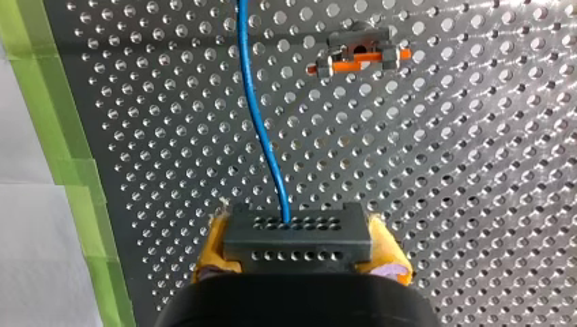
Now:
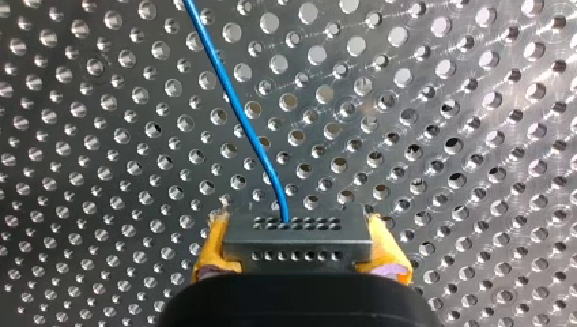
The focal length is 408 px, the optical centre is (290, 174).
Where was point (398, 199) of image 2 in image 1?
[432, 270]
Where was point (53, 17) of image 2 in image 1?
[235, 138]
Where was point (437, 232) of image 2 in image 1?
[454, 292]
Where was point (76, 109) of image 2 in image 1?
[235, 190]
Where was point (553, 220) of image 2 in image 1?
[527, 293]
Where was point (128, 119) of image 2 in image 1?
[268, 200]
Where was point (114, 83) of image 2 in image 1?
[264, 180]
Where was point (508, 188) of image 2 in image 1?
[501, 272]
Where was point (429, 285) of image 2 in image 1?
[444, 324]
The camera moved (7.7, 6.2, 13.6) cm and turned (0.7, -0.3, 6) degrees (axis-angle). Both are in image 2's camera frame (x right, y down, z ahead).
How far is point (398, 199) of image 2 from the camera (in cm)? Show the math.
In image 1: (432, 270)
Lens distortion: small
With the camera's turn undone = (432, 270) rotated by (-0.7, 0.3, -6) degrees = (444, 260)
Shift in y = 260 − 199 = 61 px
Pixels from centre = 260 − 174 = 86 px
Depth = (focal length × move down − pixels from centre × move ahead) ÷ shift = (408 × 6.2 − 86 × 13.6) ÷ 61 = (2529.6 − 1169.6) ÷ 61 = 1360 ÷ 61 = 22.3 cm
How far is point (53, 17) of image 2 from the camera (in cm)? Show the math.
In image 1: (235, 138)
Lens distortion: small
With the camera's turn undone = (235, 138) rotated by (-0.7, 0.3, -6) degrees = (234, 149)
Shift in x = 234 − 53 = 181 px
Pixels from centre = 234 − 290 = -56 px
Depth = (focal length × move right − pixels from centre × move ahead) ÷ shift = (408 × 7.7 − (-56) × 13.6) ÷ 181 = (3141.6 − (-761.6)) ÷ 181 = 3903.2 ÷ 181 = 21.6 cm
